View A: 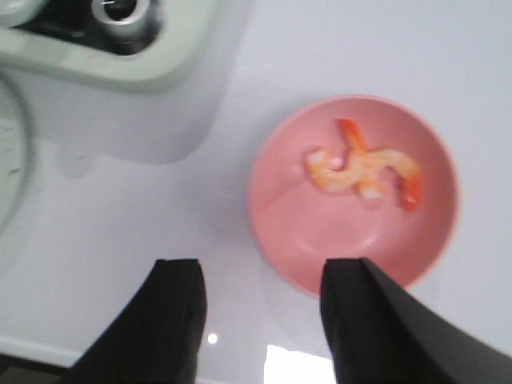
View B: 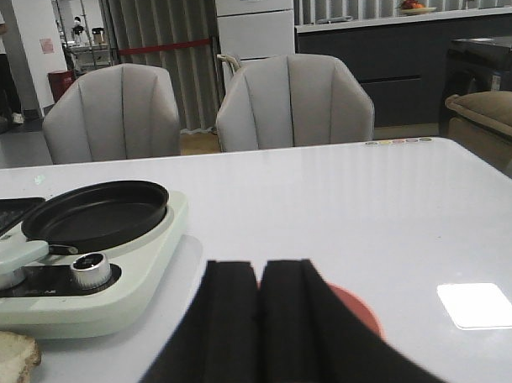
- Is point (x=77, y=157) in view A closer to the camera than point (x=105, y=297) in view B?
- Yes
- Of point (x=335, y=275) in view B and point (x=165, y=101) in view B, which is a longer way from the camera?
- Point (x=165, y=101) in view B
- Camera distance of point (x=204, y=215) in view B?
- Roughly 24.3 in
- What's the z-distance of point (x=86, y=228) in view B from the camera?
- Roughly 19.3 in
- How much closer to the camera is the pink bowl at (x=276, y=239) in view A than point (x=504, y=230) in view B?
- 9.9 in
